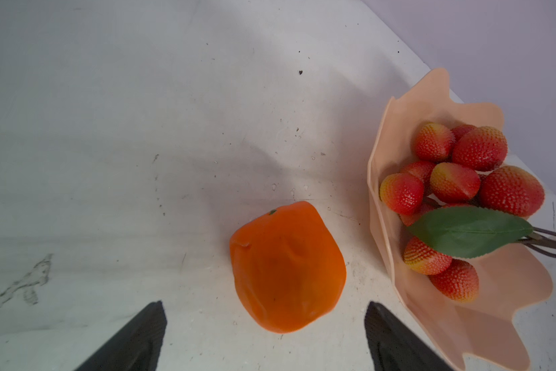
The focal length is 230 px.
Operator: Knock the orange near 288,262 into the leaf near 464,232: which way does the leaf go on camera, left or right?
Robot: Right.
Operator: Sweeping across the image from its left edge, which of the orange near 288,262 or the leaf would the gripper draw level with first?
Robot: The orange.
